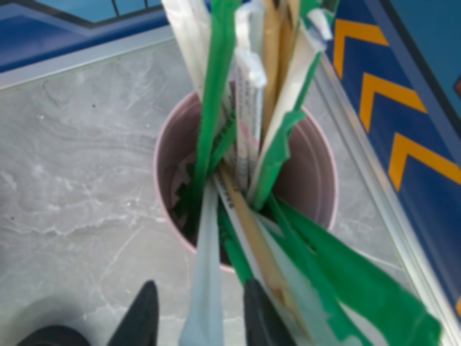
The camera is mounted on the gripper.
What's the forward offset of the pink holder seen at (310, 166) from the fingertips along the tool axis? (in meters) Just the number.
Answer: 0.085
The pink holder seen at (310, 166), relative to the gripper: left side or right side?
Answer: right
